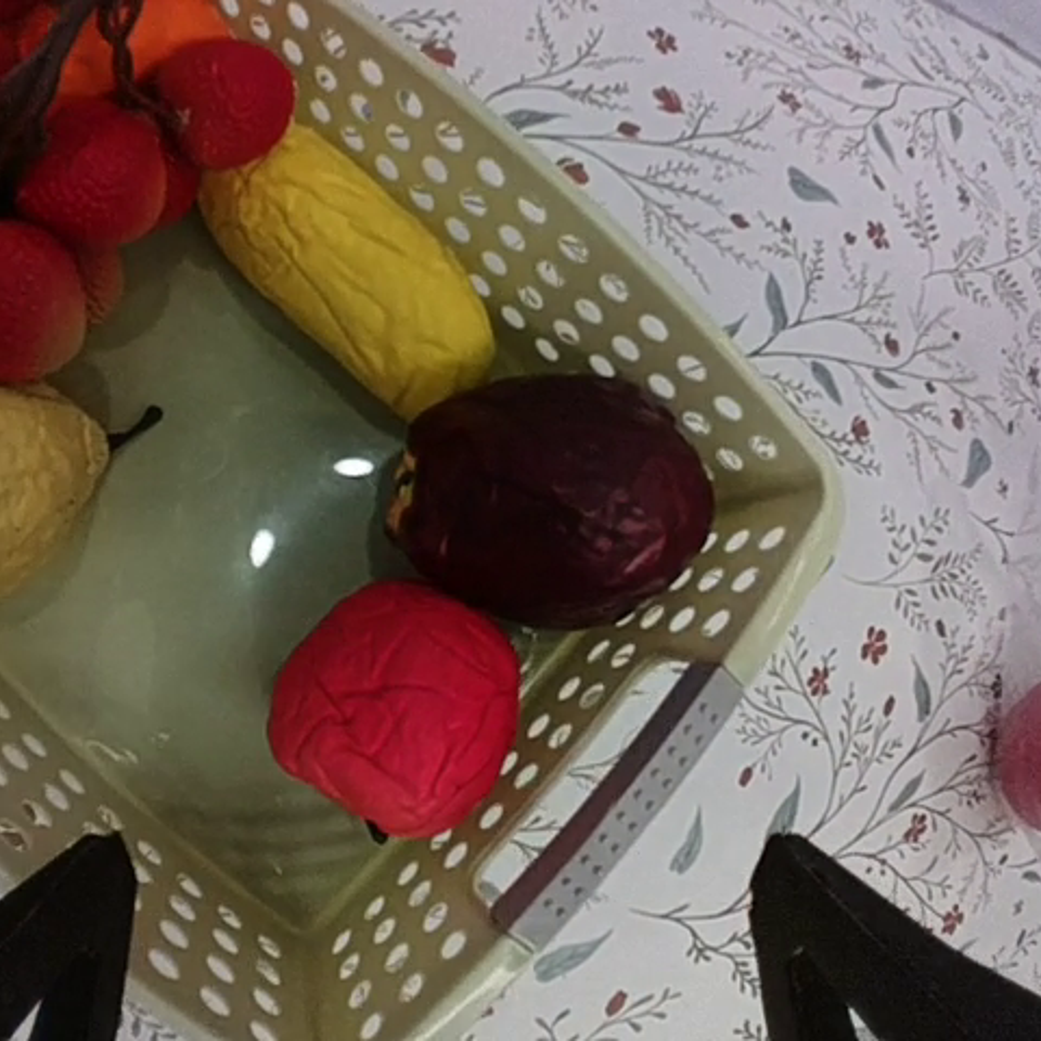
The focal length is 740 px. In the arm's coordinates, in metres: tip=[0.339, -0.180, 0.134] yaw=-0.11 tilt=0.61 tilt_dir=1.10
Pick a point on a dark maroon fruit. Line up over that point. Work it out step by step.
Dark maroon fruit: pixel (556, 497)
Spot straight below the gripper: (369, 774)
Gap right in the image ≈ 0.043 m
Gap up in the image ≈ 0.064 m
Image right, in the arm's axes = (cos(yaw), sin(yaw)) = (cos(-0.11), sin(-0.11)) = (0.994, -0.110)
Image up, in the arm's axes = (-sin(yaw), cos(yaw)) = (0.110, 0.994)
Move = gap right × image right + gap up × image up = 0.043 × (0.994, -0.110) + 0.064 × (0.110, 0.994) = (0.050, 0.059) m
Goal = tip + move = (0.339, -0.180) + (0.050, 0.059) = (0.389, -0.121) m
Distance to move = √(0.050² + 0.059²) = 0.077 m
Already lined up (within 0.02 m)? 0.077 ≥ 0.02, so no
